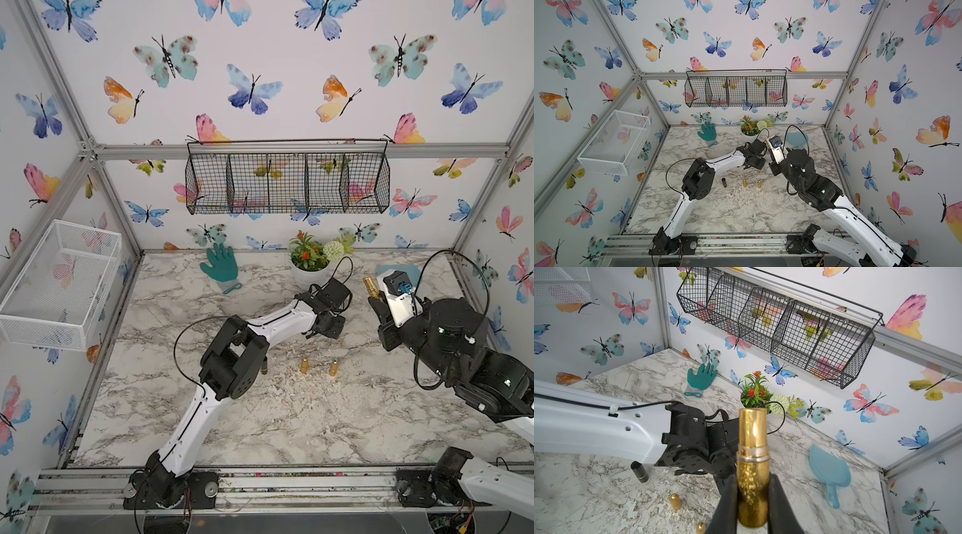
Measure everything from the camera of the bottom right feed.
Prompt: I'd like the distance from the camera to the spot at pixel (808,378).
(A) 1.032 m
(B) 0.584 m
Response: B

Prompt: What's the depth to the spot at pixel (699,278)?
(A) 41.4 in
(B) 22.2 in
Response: B

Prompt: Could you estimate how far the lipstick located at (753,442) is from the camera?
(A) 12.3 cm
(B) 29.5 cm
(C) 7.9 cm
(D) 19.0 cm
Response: C

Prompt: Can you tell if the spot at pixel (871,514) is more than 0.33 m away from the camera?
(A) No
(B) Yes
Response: B

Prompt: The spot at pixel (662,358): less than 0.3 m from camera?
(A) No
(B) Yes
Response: A

